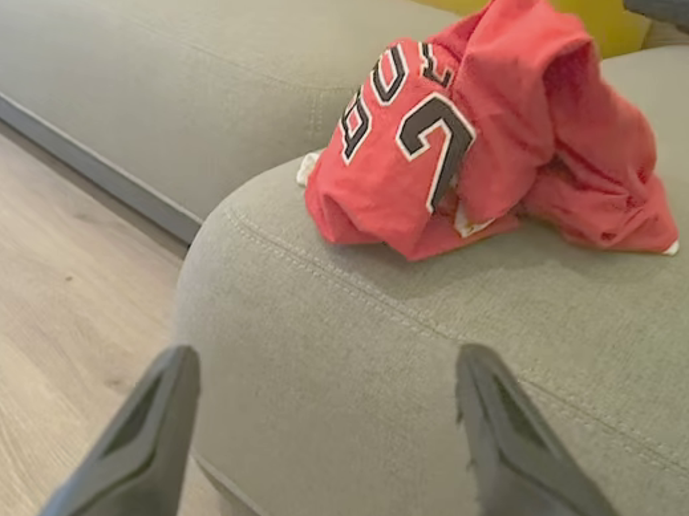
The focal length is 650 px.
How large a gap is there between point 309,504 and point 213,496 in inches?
9.42

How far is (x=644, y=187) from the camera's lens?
0.399m

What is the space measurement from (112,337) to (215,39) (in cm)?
41.1

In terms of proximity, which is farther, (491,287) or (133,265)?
(133,265)

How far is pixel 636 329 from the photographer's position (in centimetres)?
35.8

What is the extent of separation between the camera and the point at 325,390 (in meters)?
0.408

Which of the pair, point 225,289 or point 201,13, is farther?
point 201,13

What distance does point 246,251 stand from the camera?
459 mm

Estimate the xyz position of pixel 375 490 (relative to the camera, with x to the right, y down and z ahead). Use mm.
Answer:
(18, 146, 399)

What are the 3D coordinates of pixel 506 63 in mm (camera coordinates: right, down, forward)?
(87, -106, 356)

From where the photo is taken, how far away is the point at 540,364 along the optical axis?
0.347 metres

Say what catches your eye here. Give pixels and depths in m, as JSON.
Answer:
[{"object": "clothing", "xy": [489, 135], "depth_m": 0.378}]

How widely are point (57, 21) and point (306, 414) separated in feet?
2.887

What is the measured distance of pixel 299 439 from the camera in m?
0.437

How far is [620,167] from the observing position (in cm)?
38.4

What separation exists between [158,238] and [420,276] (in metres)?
0.757

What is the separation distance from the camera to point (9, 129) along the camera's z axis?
1385 millimetres

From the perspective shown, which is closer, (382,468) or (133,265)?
(382,468)
